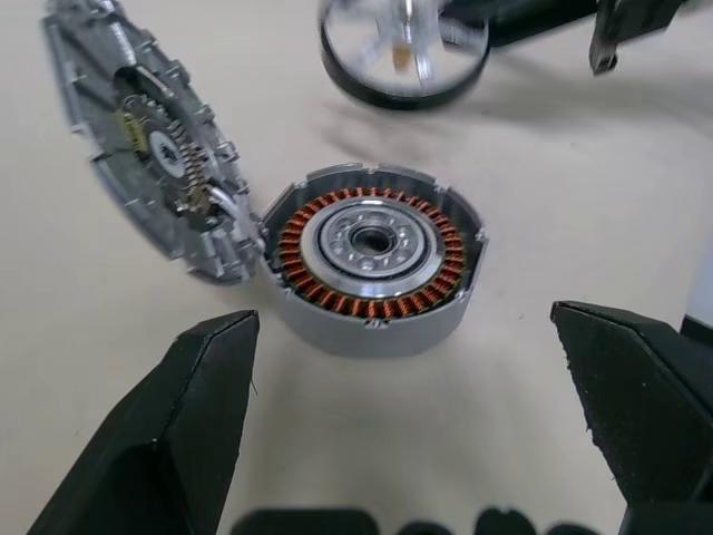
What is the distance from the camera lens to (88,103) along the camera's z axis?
9.2 centimetres

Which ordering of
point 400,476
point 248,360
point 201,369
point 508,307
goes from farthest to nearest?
1. point 508,307
2. point 400,476
3. point 248,360
4. point 201,369

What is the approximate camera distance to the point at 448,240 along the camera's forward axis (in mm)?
174

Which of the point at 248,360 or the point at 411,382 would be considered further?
the point at 411,382

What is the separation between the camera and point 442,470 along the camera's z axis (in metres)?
0.137

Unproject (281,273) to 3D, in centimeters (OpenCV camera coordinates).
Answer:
(-2.8, 0.1, 16.1)

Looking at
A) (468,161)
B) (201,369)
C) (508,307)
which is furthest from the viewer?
(468,161)

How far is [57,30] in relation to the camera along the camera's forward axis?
9.2 cm

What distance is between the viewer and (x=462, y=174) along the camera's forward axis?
0.233 metres

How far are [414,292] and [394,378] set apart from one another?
32 millimetres

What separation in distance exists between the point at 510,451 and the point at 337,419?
57 mm

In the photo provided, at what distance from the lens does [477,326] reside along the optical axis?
176 mm

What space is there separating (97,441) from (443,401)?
0.383ft

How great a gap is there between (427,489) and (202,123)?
13.9cm

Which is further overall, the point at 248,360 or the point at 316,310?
the point at 316,310

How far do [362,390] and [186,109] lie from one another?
0.112m

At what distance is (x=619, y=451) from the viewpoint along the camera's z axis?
0.259 ft

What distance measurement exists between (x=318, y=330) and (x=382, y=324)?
0.024 m

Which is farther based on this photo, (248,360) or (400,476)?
(400,476)

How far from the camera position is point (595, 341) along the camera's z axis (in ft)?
0.288

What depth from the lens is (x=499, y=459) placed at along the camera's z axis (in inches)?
5.47

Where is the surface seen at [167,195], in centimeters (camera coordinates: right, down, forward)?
(-4.9, -1.9, 11.4)

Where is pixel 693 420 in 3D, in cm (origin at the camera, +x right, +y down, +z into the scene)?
(4.8, 2.2, 6.3)
